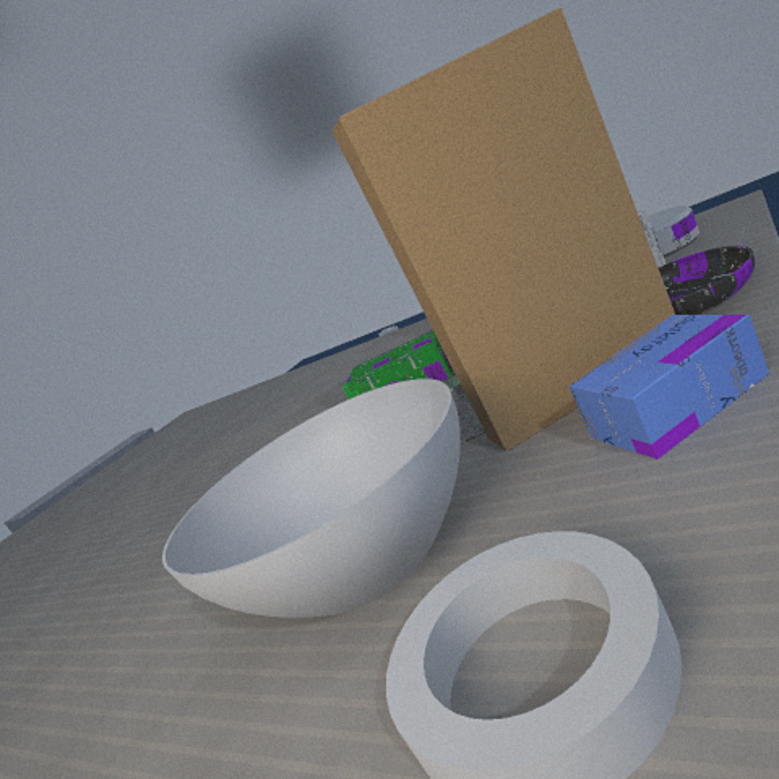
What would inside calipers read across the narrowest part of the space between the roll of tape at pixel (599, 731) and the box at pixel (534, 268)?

5.4 inches

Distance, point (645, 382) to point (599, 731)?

7.4 inches

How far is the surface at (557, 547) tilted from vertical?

90 degrees

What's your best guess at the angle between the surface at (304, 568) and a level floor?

73 degrees

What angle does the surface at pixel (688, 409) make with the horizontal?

90 degrees

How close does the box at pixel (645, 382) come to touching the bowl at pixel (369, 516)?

2.8 inches

